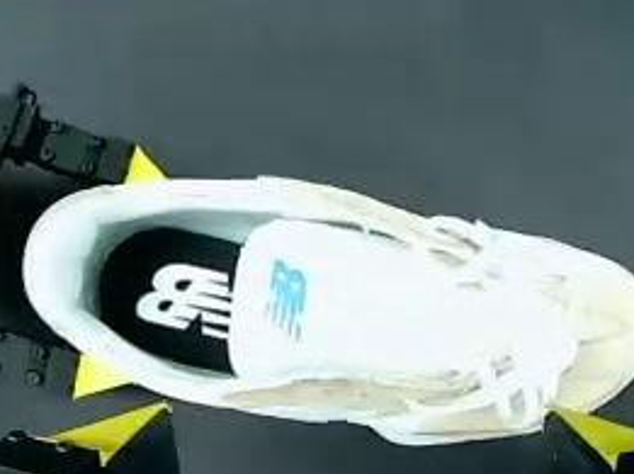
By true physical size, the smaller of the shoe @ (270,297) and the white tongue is the white tongue.
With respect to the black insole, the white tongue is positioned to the right in the frame.
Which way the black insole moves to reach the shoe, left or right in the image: right.
